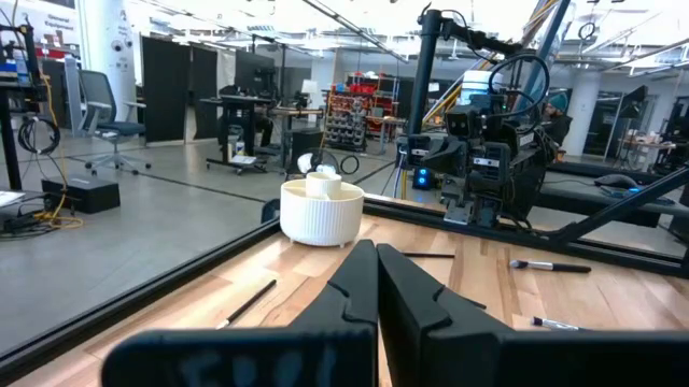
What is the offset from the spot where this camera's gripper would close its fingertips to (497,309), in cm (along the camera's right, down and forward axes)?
(15.7, 10.6, 27.6)

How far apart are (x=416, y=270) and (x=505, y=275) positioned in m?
0.427

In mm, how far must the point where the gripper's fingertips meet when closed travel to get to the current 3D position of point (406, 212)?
545

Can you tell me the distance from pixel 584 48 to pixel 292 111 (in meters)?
3.145

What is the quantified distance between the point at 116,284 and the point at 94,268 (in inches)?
9.61

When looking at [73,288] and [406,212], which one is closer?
[406,212]

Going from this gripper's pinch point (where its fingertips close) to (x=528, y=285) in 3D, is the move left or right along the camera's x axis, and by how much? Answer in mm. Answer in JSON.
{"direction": "right", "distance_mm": 217}

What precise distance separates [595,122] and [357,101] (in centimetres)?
254.8

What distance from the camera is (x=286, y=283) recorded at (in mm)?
410

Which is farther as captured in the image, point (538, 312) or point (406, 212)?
point (406, 212)

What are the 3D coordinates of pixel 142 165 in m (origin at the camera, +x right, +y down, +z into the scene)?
(-2.179, -0.336, 3.682)

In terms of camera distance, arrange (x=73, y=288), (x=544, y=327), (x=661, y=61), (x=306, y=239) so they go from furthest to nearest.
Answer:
(x=661, y=61) → (x=73, y=288) → (x=306, y=239) → (x=544, y=327)

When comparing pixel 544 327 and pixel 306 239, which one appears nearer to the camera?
pixel 544 327

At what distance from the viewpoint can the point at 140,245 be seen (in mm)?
2144

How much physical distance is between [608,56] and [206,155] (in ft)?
14.890

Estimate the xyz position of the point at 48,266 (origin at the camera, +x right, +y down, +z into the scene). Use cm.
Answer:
(-162.6, 37.9, 187.7)

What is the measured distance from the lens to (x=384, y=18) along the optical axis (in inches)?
163.65

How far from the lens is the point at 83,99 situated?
353.7cm

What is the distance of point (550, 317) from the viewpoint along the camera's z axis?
37.7 cm

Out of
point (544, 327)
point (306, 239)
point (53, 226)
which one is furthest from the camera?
point (53, 226)

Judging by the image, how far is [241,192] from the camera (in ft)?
10.060

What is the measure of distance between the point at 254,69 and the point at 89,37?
169.6 cm

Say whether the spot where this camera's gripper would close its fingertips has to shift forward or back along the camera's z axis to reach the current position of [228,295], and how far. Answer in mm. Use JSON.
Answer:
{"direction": "forward", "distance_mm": 272}

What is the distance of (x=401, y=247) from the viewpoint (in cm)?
51.4

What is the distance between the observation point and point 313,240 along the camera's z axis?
0.494 m

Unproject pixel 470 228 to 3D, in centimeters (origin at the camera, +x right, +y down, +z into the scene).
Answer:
(20.9, 5.4, 58.9)

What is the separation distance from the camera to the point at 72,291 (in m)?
1.689
